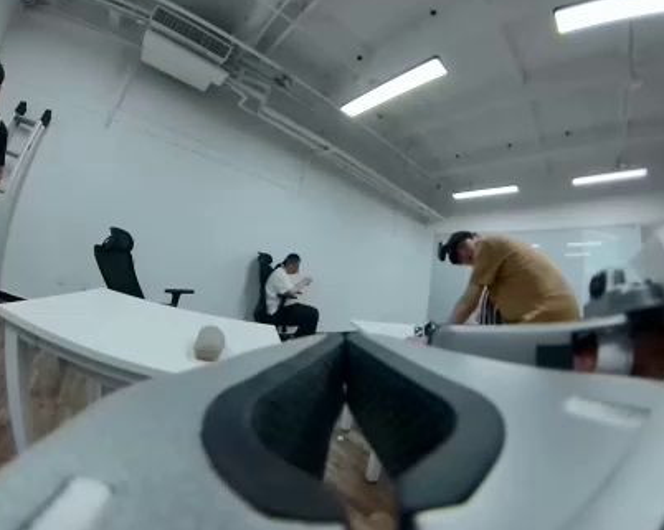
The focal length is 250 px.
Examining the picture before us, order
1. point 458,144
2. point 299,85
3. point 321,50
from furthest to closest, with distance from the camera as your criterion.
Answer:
point 458,144
point 299,85
point 321,50

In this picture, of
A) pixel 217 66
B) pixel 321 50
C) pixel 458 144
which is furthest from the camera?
pixel 458 144

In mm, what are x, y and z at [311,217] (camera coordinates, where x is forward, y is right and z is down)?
(3480, -296, -678)

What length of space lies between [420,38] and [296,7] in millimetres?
1311

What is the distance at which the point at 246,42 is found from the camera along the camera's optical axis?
1.898 metres

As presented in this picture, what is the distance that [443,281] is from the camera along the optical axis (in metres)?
5.064

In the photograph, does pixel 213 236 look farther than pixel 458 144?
No

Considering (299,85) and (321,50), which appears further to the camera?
(299,85)

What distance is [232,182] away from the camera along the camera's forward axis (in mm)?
2698

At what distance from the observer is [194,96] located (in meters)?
2.231

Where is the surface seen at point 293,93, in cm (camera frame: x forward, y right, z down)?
(247.1, -47.7, -202.3)

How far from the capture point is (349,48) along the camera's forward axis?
208.0cm

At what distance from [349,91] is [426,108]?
1.167 m

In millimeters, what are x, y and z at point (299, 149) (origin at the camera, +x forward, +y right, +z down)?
(3259, -470, -1641)

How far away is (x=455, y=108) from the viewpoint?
2.739 m

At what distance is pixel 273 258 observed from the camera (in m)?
3.145

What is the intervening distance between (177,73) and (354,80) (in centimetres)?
211.5

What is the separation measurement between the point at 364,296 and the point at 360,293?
0.345 ft

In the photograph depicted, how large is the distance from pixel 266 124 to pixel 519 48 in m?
3.193

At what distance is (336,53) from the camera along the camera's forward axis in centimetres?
216.8

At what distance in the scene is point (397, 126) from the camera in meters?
3.469

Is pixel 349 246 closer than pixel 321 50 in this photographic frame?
No

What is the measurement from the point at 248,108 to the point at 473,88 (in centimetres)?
281.2
